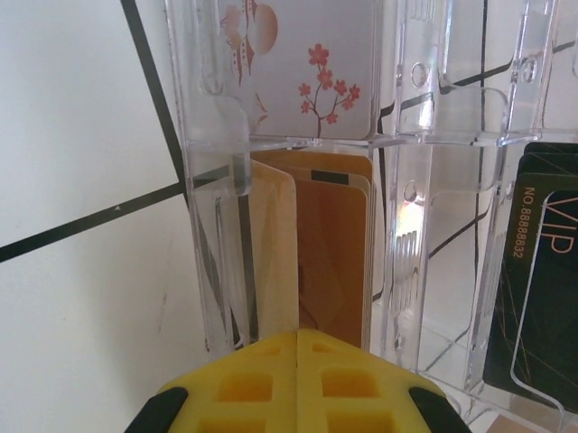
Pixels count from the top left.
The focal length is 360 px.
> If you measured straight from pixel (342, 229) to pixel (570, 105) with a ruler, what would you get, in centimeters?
34.6cm
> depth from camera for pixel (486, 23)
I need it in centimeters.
20.7cm
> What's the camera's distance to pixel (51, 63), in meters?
0.090m
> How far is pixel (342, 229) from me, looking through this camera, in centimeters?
9.8cm
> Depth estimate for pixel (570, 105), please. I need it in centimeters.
32.2cm
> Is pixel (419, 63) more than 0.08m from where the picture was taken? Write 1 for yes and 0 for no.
1
